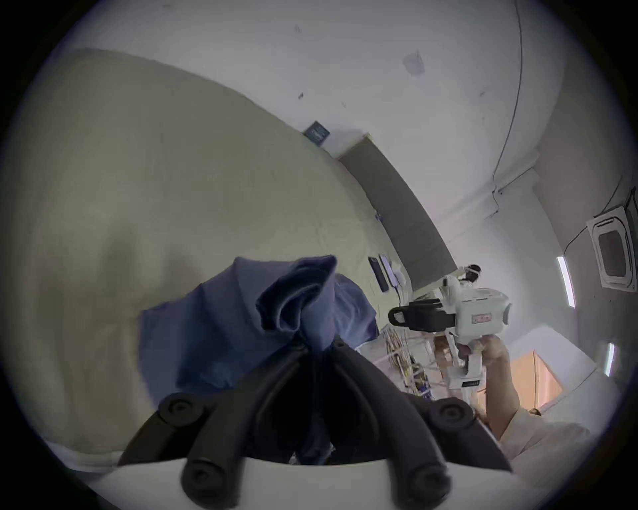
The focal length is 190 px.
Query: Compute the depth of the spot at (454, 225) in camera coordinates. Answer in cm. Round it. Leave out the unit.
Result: 473
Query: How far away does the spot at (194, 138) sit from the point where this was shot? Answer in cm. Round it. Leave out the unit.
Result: 30
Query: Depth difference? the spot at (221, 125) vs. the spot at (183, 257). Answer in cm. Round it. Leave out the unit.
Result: 20
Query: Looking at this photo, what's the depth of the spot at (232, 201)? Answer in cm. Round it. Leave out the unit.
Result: 31
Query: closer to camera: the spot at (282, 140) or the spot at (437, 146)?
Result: spot at (282, 140)
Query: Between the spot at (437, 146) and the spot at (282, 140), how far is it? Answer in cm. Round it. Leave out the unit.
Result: 195
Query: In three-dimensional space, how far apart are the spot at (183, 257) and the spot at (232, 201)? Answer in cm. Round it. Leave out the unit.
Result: 15
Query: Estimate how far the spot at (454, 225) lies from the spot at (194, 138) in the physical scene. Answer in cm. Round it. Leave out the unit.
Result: 625
